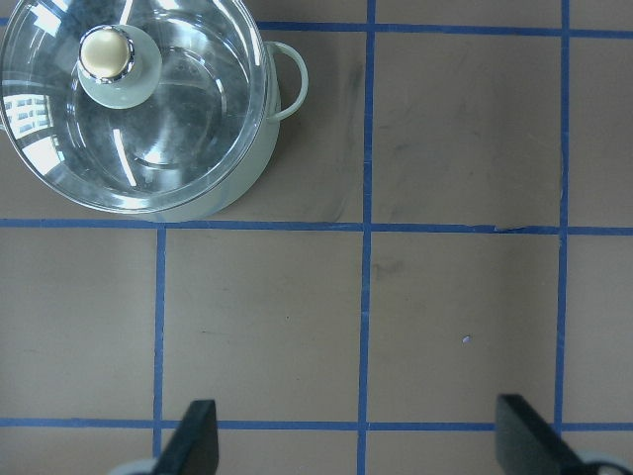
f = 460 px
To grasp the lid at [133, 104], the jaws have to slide left.
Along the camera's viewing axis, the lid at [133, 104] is 37 centimeters out.
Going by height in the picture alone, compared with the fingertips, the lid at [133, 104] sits higher.
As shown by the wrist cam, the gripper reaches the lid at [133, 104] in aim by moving up.
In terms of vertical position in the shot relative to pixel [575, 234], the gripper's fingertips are further down.
